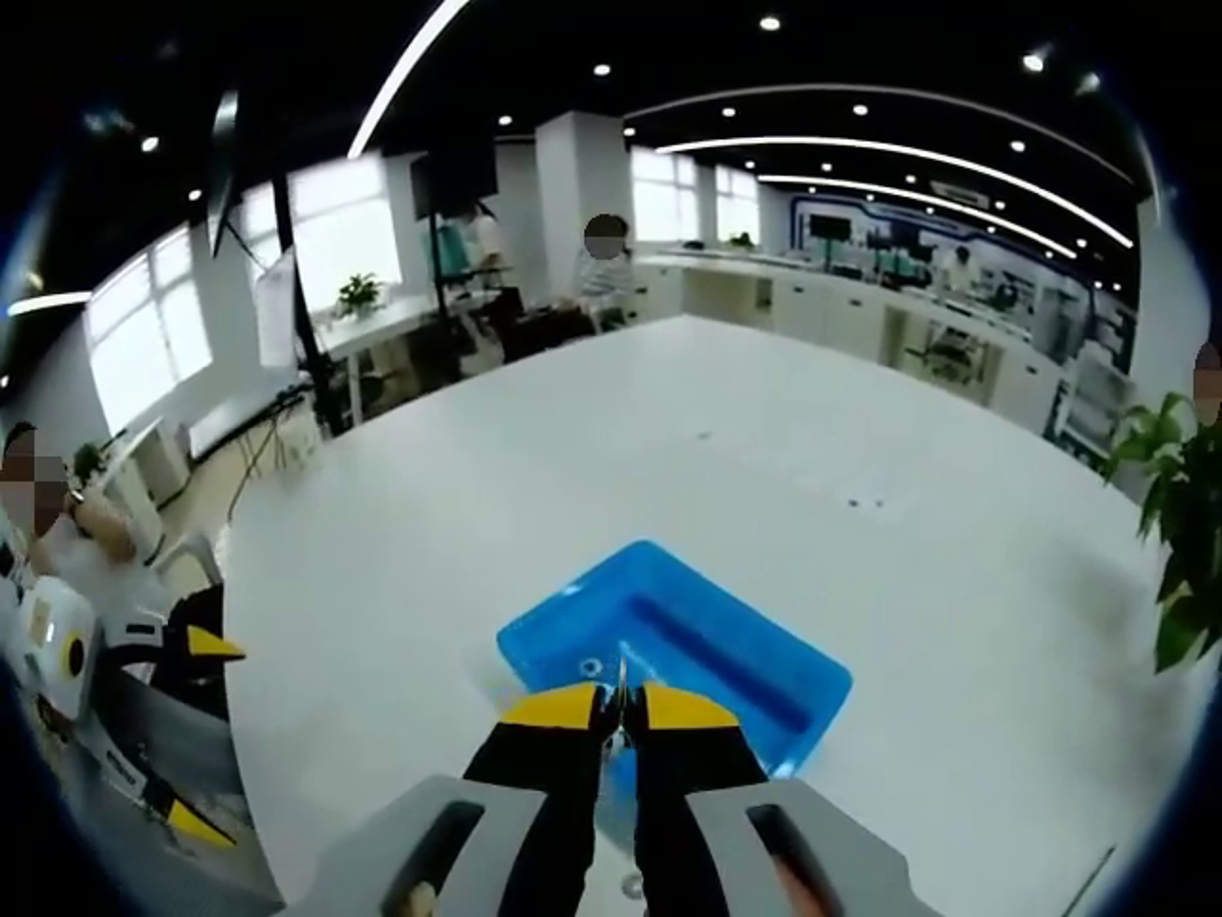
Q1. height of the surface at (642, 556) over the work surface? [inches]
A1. Its height is 1.8 inches.

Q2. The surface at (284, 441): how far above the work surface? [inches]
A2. Its height is 2.6 inches.

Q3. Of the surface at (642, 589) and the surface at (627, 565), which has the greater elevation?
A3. The surface at (627, 565) is higher.

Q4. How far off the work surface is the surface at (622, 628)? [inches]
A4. Its height is 0.0 inches.

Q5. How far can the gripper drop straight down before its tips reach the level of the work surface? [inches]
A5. The drop is 4.6 inches.

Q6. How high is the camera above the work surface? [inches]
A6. It's 9.5 inches up.

